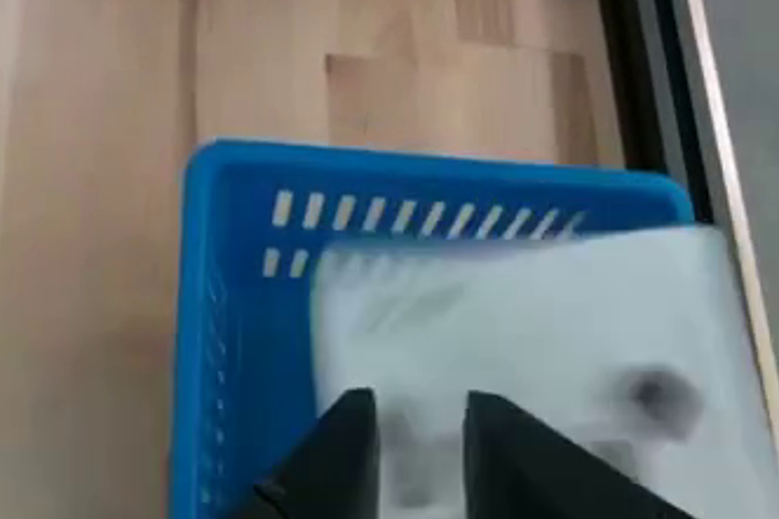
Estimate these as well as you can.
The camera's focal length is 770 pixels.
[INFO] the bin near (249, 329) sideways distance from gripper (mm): 39 to the left
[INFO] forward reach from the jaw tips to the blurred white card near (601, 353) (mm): 66
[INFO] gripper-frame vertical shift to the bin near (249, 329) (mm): 20 down
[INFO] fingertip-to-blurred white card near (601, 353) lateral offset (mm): 45 to the right
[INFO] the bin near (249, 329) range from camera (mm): 197
